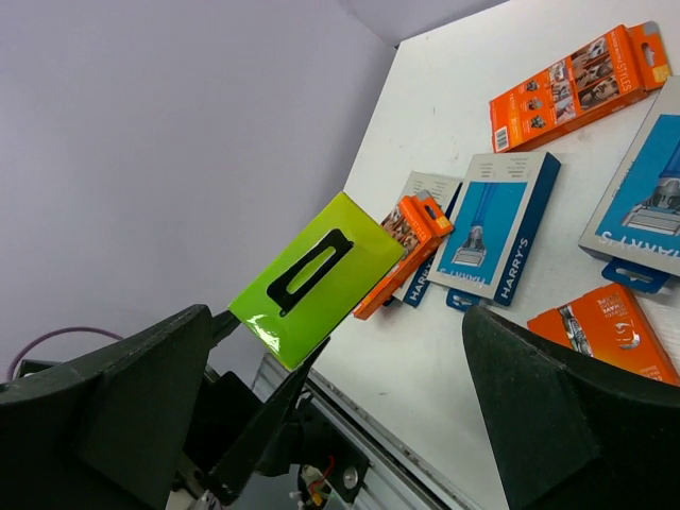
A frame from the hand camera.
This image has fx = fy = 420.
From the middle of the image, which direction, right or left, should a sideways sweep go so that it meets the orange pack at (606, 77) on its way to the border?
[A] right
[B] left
A
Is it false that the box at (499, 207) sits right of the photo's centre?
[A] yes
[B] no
B
